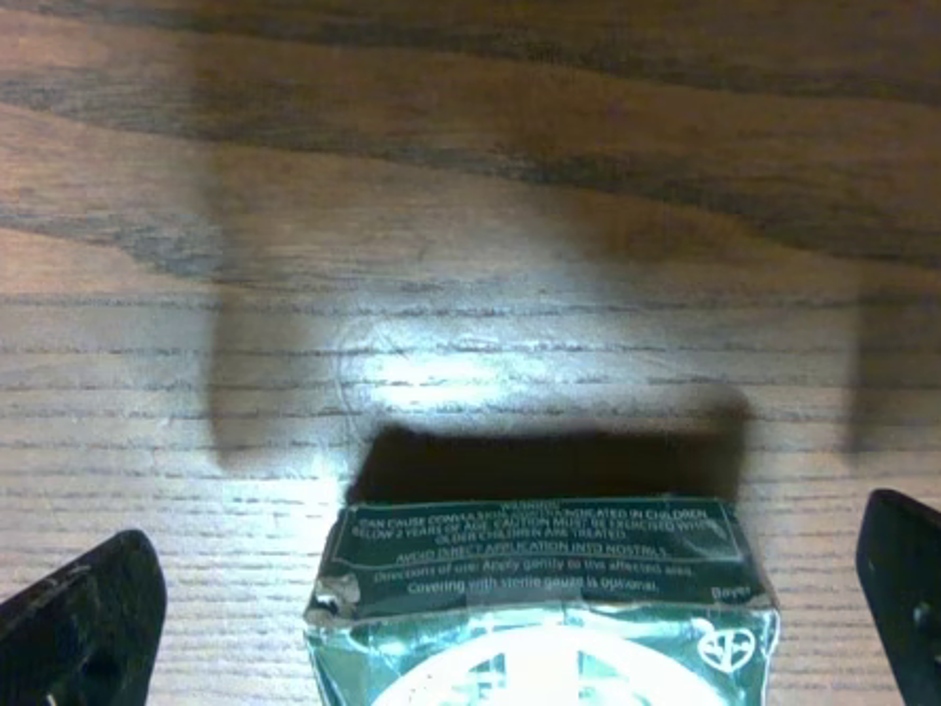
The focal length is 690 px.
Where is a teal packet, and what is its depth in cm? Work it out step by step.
Position in the image: (539, 601)
Edge pixels: (310, 601), (772, 601)
Size in the image = 772 − 310 = 462 px
Real size ≈ 6.1 cm
Distance = focal length × real size ÷ size in the image = 690 × 6.1 ÷ 462 = 9.1 cm
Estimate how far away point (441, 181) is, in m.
0.09
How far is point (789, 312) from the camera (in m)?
0.10
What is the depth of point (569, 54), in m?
0.09
